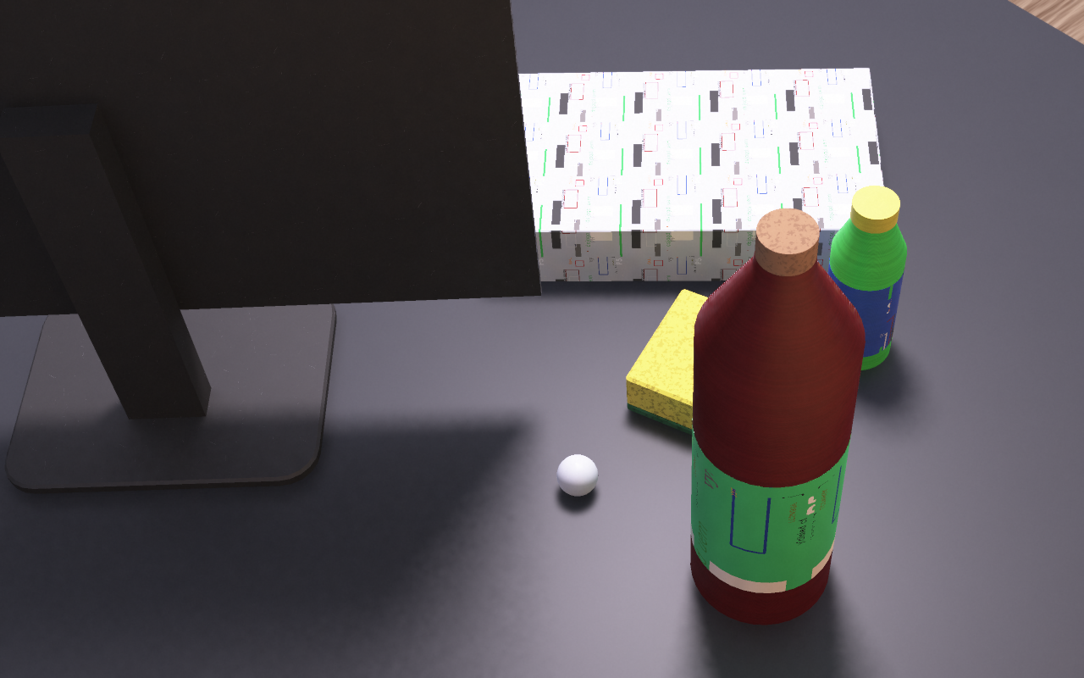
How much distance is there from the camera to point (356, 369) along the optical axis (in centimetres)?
108.2

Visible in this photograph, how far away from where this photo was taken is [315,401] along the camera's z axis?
1.054m

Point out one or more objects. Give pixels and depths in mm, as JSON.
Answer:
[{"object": "monitor", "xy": [238, 211], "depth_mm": 929}]

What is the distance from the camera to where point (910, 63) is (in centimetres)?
124.4

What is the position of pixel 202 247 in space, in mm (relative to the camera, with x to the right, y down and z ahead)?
(-215, -58, 955)

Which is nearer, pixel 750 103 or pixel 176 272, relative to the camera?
pixel 176 272

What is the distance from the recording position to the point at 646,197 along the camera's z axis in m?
1.092

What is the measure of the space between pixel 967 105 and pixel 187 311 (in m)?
0.633

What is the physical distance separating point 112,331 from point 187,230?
0.305 feet

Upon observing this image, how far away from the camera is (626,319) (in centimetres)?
109.4

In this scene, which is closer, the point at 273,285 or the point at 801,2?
the point at 273,285

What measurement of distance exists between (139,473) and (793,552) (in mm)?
449

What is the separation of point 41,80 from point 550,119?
1.374 feet

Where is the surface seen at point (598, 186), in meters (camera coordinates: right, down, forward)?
(0.041, -0.112, 1.103)

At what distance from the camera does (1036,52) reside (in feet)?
4.074

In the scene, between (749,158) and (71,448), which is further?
(749,158)

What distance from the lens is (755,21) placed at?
129.0 centimetres

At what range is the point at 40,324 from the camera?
1130 millimetres
